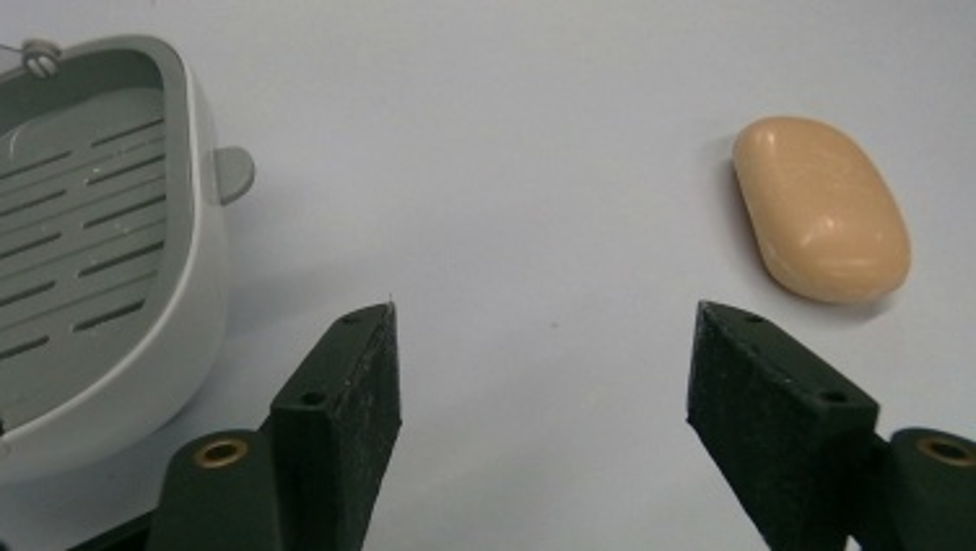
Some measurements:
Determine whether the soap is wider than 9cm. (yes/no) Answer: No
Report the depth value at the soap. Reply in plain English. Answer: Looks like 20.3cm.
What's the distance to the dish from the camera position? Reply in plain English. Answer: Around 14.5cm.
